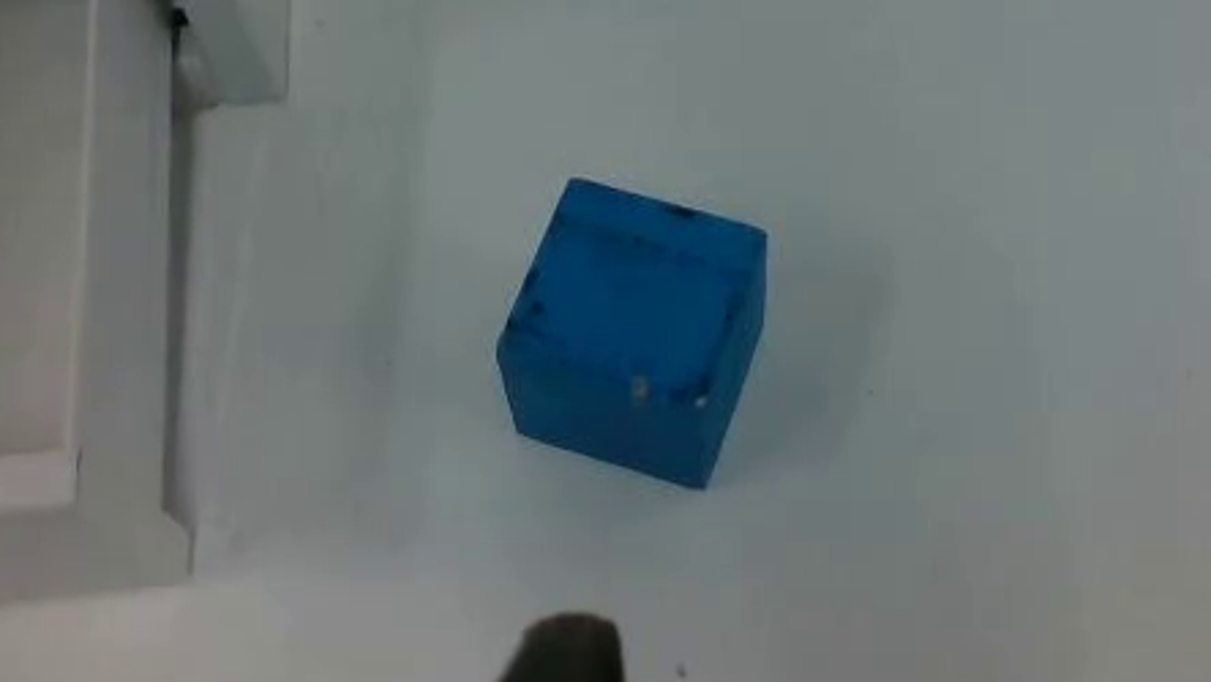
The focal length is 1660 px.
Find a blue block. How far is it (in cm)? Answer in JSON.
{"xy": [636, 334], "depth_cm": 37.3}
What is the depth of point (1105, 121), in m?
0.461
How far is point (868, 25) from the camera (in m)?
0.479
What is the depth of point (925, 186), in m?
0.451
